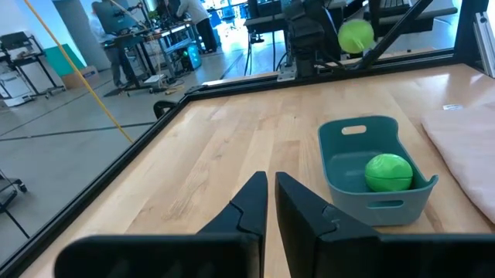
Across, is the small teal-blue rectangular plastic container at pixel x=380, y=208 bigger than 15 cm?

no

